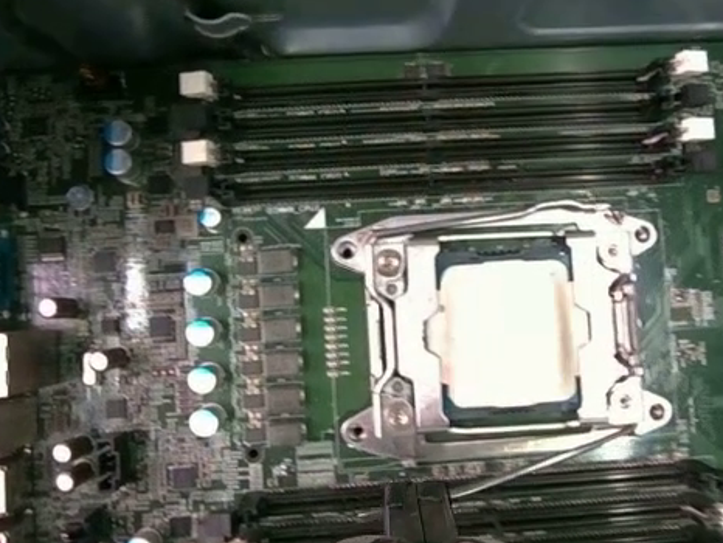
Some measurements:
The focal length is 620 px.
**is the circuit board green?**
Yes, it's green.

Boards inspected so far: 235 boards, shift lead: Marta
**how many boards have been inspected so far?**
235 boards have been inspected so far.

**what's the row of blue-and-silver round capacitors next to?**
They're next to a column of grey square components on the board.

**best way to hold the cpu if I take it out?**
By its edges, contacts untouched.

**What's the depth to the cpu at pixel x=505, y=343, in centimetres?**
Around 18.6 cm.

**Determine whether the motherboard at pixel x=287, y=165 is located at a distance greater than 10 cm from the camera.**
yes

